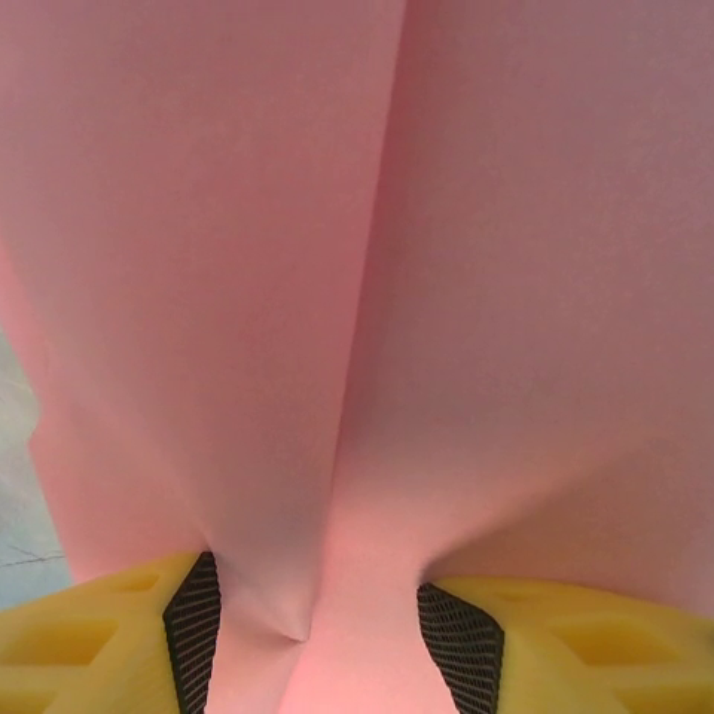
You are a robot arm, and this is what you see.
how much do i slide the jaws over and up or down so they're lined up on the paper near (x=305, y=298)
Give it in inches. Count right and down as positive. (-0.1, -2.0)
